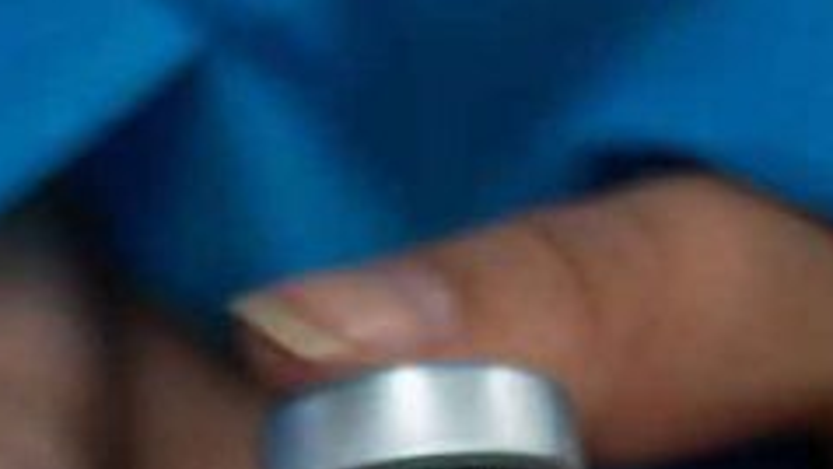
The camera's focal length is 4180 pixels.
How long is the silver metal cap at column 418, row 428 in actual size? Give it in cm. A rough figure will do. Write numbers in words.
Two centimetres
